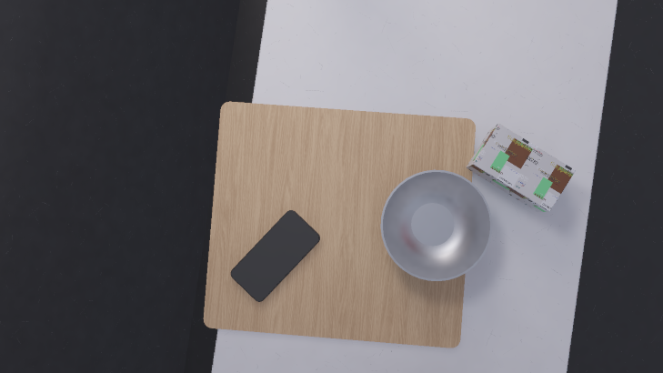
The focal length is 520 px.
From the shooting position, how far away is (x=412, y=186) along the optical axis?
78.5 cm

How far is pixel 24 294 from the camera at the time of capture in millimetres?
869

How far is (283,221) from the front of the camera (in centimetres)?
81.8

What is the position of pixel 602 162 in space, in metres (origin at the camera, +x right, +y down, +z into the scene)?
(0.877, -0.078, 1.634)

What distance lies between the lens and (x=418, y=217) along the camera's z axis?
80.5cm

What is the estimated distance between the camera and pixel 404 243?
2.613 ft

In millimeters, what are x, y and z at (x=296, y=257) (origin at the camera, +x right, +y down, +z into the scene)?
(-55, 112, 814)

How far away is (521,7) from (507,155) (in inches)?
9.93

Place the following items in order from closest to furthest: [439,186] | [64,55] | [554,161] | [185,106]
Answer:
1. [554,161]
2. [439,186]
3. [64,55]
4. [185,106]

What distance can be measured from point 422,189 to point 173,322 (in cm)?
105.4

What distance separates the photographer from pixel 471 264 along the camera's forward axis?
751mm

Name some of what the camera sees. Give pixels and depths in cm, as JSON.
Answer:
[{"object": "phone", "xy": [275, 256], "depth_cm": 81.7}, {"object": "box", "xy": [520, 168], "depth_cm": 73.8}, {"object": "bowl", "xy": [436, 225], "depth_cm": 80.2}]

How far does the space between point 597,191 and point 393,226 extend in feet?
3.729

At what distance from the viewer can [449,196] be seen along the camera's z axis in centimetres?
79.6

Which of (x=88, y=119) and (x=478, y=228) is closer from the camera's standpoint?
(x=478, y=228)

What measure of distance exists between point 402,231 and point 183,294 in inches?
40.10

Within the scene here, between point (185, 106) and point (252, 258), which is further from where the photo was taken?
point (185, 106)

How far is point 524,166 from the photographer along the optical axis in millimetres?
738
